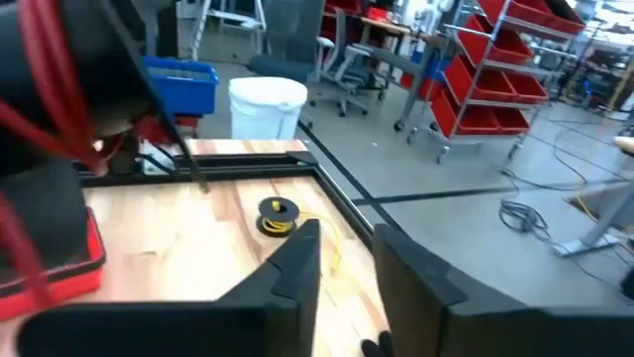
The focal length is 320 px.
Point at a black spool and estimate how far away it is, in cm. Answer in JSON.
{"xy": [284, 216], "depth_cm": 51.6}
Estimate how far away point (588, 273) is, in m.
1.90
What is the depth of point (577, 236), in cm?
225.9
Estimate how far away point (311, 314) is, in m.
0.08
